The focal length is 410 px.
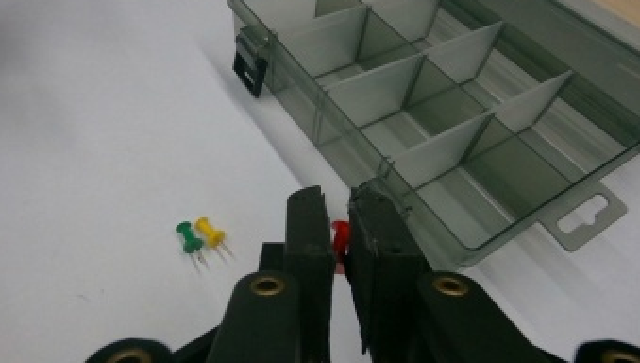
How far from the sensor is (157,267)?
17.5cm

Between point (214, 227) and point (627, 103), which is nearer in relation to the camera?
point (214, 227)

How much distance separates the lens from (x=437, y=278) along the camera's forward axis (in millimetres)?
73

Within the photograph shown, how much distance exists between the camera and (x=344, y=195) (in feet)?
0.687

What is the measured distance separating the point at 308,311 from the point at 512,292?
149mm

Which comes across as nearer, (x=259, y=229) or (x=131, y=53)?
(x=259, y=229)

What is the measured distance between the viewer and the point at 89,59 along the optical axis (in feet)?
0.812

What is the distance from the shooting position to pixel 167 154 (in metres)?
0.212

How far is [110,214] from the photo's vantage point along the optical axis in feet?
0.616

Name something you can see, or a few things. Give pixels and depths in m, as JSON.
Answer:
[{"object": "table", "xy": [44, 161], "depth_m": 0.201}, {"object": "open organizer box", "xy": [471, 114], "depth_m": 0.206}]

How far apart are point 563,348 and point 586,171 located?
106mm

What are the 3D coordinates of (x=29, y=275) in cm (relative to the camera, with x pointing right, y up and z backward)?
(-12.4, -4.0, -16.6)

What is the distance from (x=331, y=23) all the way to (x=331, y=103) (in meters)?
0.068

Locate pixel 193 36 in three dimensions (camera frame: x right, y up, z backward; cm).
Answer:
(-8.4, 9.5, -27.1)

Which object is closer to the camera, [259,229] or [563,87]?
[259,229]

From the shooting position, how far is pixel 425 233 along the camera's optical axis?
16.3cm

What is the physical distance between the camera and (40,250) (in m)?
0.173

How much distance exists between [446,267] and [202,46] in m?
0.203
